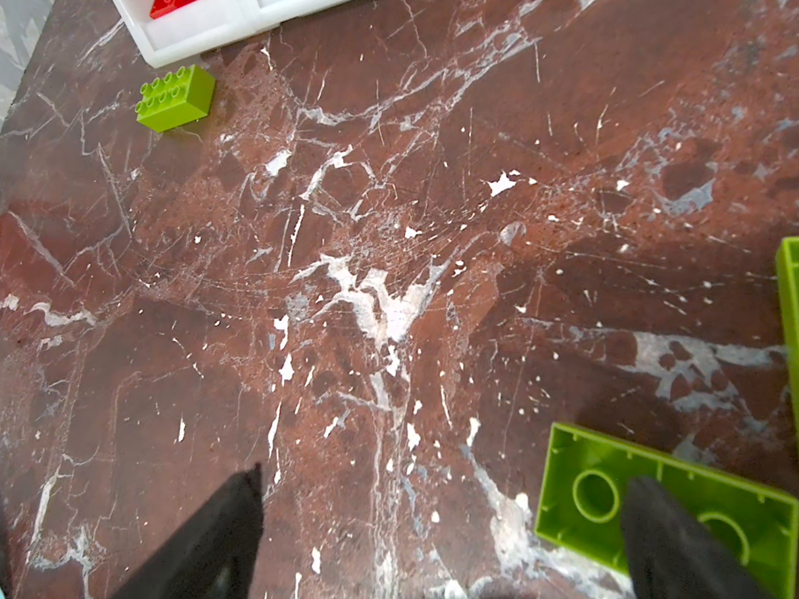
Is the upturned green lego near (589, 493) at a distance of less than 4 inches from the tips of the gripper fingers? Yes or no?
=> yes
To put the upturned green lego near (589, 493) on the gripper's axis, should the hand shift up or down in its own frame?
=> down
